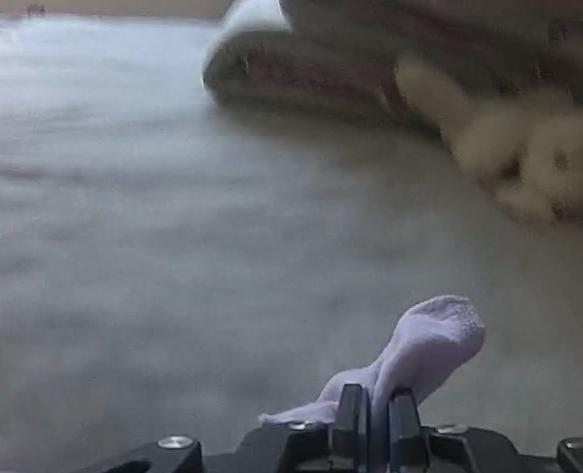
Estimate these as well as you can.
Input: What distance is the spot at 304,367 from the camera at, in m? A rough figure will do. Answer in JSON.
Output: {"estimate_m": 0.35}
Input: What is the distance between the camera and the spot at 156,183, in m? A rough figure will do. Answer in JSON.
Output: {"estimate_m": 0.58}
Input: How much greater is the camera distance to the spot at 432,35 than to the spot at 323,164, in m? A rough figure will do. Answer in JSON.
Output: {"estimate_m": 0.12}
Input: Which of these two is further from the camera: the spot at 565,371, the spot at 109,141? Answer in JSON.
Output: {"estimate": "spot at 109,141"}
